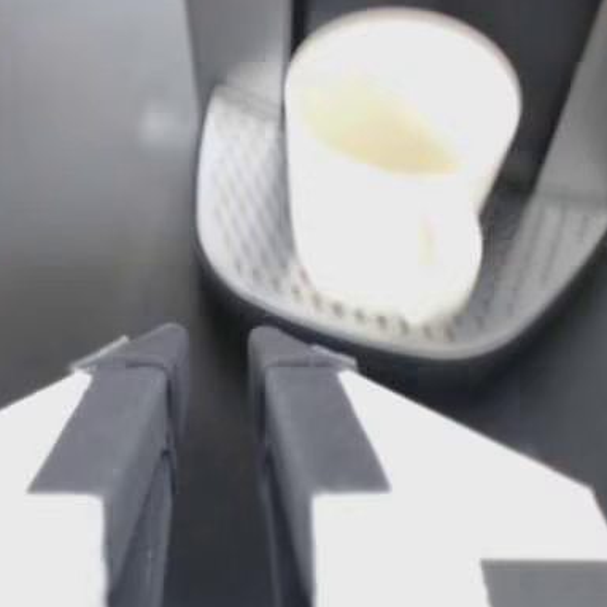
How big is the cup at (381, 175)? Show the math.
Real size: about 11.6 cm
Edge pixels: (348, 303), (425, 11)
Size in the image = sqrt((425 - 348)^2 + (303 - 11)^2) = 302 px
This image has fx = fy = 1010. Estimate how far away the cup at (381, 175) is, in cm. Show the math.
Distance from the camera = focal length * real size / size in the image = 1010 * 11.6 / 302 = 38.8 cm
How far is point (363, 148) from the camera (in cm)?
40.5
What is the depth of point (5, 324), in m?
0.457
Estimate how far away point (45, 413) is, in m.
0.090
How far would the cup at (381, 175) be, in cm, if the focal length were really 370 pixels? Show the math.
Distance from the camera = focal length * real size / size in the image = 370 * 11.6 / 302 = 14.2 cm
